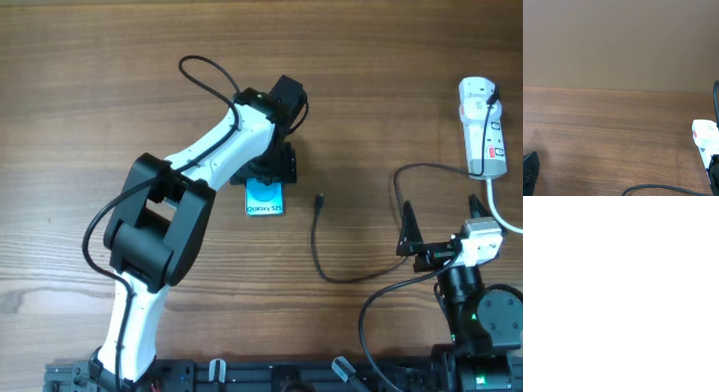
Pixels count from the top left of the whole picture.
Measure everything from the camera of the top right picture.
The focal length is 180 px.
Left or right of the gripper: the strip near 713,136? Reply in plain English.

To reach the strip near 713,136, the hand has to go right.

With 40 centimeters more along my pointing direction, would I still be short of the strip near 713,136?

no

